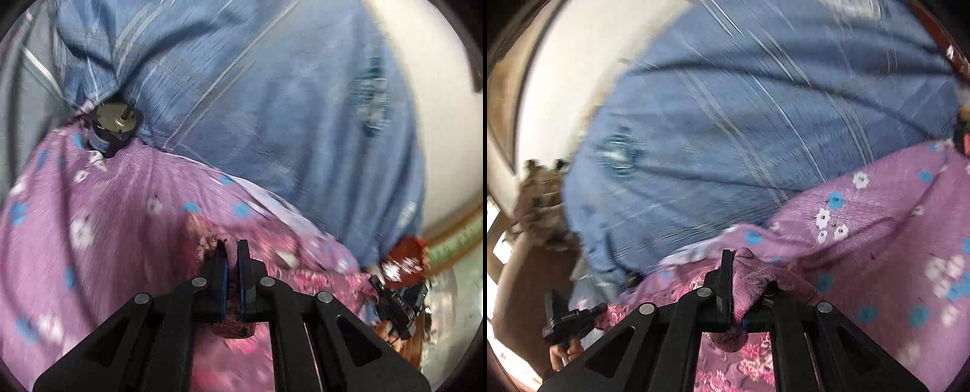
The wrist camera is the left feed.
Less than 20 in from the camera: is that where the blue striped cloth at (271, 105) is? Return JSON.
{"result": true}
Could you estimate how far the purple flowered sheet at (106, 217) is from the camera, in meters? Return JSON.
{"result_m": 0.142}
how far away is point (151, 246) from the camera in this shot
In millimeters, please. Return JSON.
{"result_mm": 162}
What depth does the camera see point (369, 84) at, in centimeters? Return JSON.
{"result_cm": 18.7}
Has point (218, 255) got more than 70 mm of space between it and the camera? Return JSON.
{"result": true}
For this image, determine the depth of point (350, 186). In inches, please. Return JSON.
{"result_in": 12.1}
